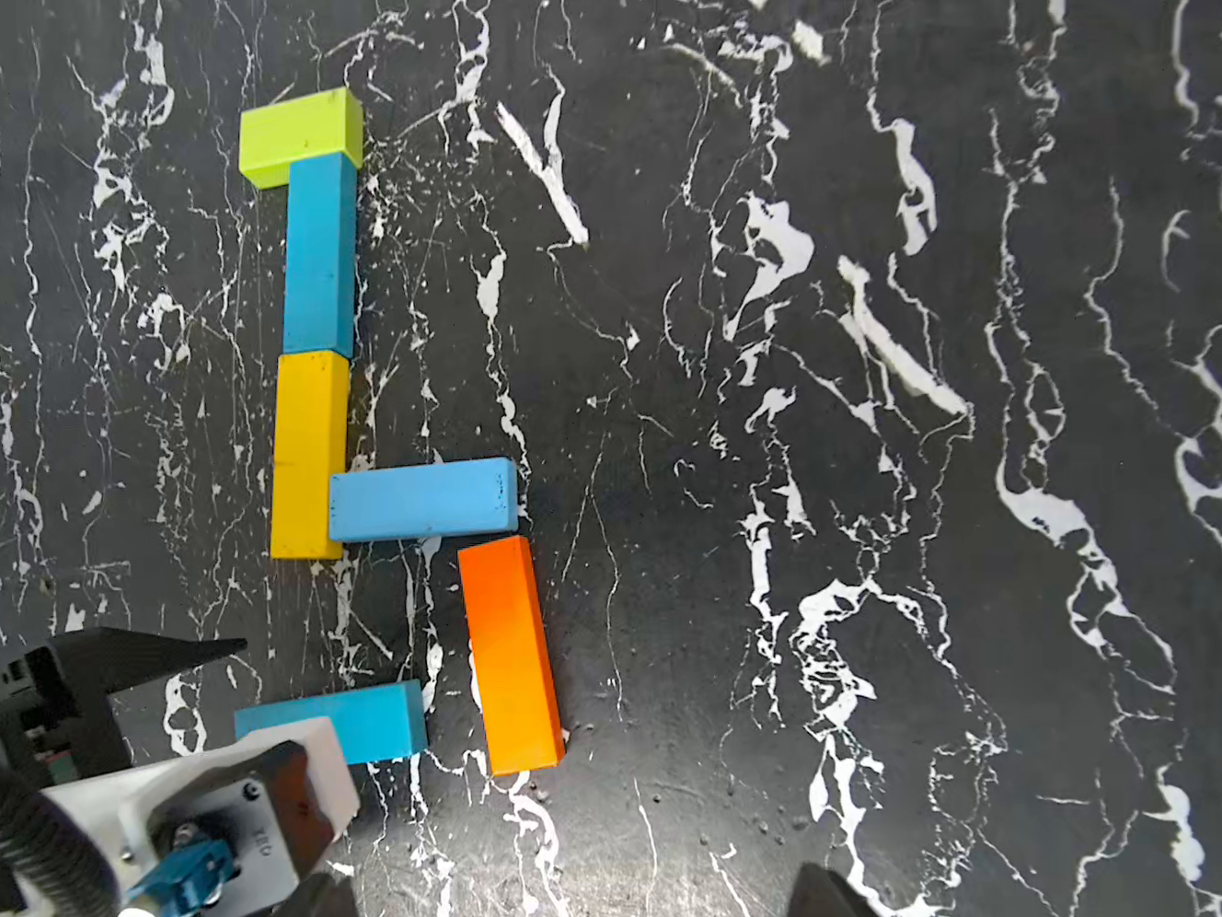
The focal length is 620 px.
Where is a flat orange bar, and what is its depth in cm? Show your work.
Position in the image: (511, 655)
Opposite edges: (473, 662), (547, 649)
Apparent size = √((547 - 473)² + (662 - 649)²) = 75 px
True size ≈ 3.2 cm
Distance = focal length · true size / apparent size = 620 · 3.2 / 75 = 26.5 cm
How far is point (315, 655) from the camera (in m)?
0.297
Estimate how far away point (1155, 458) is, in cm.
21.4
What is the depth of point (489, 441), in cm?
27.9
